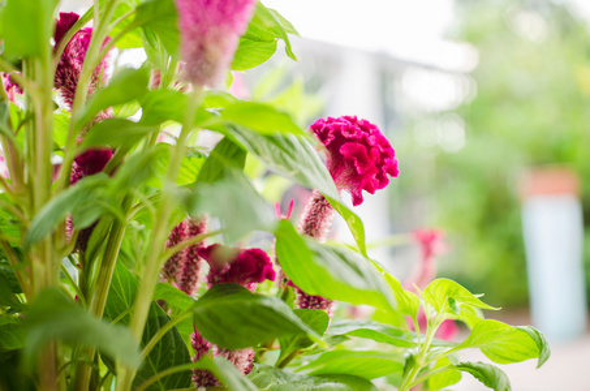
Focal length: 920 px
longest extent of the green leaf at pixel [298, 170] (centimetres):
11
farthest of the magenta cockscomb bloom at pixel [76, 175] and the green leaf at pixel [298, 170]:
magenta cockscomb bloom
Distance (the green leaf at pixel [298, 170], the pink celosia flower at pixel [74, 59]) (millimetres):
198
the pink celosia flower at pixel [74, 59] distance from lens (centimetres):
64
